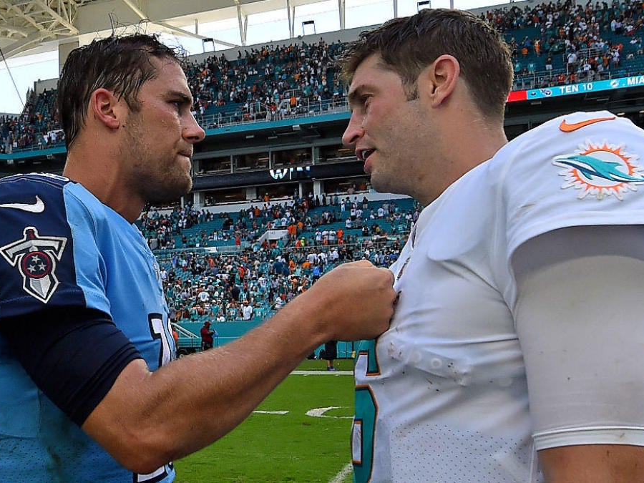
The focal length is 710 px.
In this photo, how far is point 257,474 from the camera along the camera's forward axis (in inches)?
287

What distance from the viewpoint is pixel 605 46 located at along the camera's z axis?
34.4 m

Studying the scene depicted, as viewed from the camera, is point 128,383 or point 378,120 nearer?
point 128,383

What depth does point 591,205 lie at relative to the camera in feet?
3.78

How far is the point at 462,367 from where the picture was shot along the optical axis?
4.59 feet

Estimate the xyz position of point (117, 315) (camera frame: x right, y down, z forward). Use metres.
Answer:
(-0.58, 0.21, 2.03)

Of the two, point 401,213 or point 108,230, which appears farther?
point 401,213

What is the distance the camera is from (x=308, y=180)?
4180 centimetres

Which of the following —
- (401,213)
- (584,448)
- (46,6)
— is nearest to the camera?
(584,448)

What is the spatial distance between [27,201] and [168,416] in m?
0.69

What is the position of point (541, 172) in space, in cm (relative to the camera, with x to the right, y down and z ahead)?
(38, -12, 124)

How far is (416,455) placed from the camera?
1493mm

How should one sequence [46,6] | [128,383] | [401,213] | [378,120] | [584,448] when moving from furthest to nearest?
[46,6], [401,213], [378,120], [128,383], [584,448]

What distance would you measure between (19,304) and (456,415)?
1.01 metres

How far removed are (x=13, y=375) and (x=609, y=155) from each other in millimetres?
1525

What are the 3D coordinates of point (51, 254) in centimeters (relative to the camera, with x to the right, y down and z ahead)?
(-66, 3, 173)

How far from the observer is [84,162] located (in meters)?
2.41

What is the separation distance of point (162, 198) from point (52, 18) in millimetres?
47974

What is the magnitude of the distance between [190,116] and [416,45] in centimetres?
99

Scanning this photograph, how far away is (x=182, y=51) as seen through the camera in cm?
272

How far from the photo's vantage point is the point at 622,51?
33.9 metres

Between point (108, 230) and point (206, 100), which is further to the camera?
point (206, 100)

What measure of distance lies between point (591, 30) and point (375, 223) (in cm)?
1429
